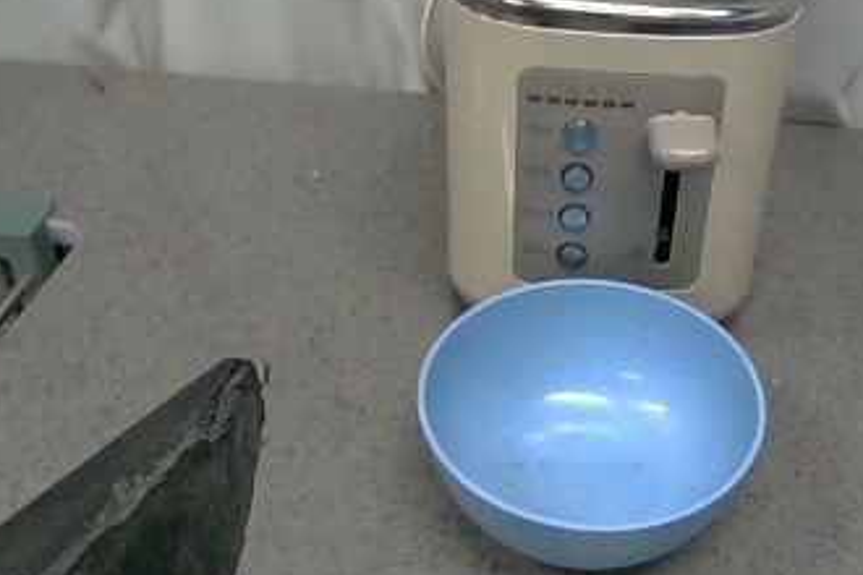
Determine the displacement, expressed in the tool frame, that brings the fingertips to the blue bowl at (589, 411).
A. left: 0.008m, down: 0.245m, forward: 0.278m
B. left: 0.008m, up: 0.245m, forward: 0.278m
A.
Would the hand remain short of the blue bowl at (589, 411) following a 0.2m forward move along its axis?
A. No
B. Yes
B.
